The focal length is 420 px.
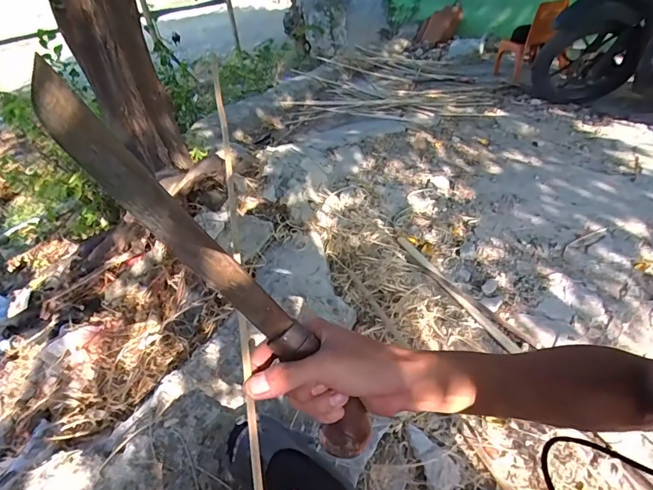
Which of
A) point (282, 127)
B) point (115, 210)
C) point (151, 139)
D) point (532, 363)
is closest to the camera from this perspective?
point (532, 363)

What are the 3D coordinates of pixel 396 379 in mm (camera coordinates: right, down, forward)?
(57, 109, 339)

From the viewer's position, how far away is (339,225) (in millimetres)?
1462

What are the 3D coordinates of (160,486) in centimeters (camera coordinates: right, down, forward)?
(-32.6, 47.4, 82.1)

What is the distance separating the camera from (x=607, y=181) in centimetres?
167.0

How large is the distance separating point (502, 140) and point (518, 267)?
93.9 centimetres

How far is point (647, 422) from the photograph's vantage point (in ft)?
1.32

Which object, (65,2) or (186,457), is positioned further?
(65,2)

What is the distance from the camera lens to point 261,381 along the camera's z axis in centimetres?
32.1

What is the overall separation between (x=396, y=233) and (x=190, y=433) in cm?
91.2

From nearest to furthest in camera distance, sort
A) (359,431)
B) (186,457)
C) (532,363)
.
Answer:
(359,431), (532,363), (186,457)

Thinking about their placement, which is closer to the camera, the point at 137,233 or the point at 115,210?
the point at 137,233

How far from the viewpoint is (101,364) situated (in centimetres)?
126.1

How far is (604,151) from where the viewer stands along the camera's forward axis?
1878 millimetres

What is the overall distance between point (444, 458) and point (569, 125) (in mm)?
1942

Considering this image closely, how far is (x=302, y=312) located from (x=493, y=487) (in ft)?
1.87

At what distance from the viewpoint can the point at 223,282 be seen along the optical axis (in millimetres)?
343

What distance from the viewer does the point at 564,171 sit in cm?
177.8

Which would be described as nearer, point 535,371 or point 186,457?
point 535,371

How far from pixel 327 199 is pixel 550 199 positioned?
0.87 meters

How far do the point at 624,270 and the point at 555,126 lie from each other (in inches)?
42.96

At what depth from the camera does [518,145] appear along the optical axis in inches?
79.94

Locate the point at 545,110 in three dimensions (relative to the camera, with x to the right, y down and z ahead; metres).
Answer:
(1.200, -0.738, 2.295)
